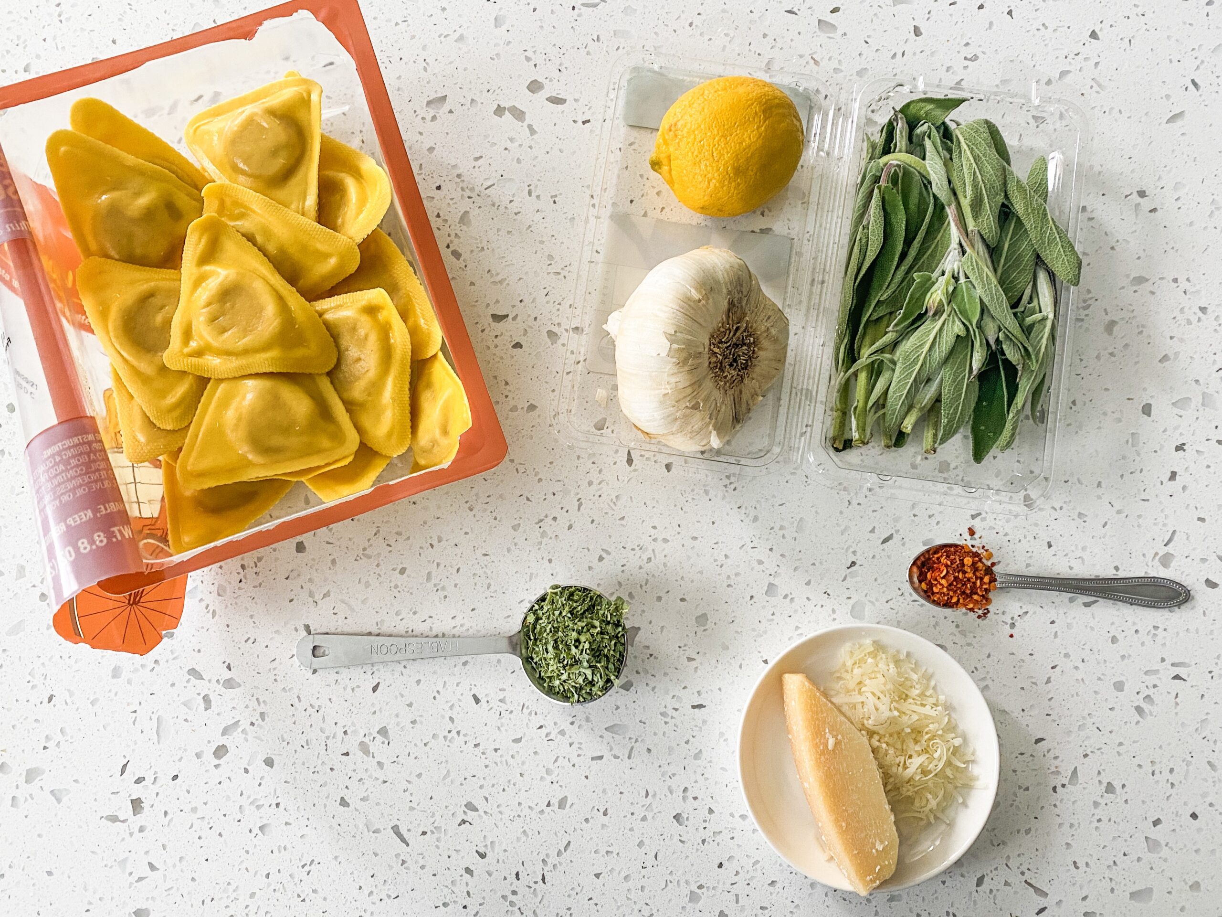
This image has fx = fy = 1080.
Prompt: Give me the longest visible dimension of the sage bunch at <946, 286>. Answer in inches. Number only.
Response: 5.5

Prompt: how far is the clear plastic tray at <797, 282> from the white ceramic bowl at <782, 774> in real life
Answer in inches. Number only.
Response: 8.1

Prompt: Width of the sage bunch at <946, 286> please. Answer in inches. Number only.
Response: 3.6

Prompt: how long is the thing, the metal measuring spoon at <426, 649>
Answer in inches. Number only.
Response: 5.4

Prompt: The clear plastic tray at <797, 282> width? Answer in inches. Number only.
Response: 8.2

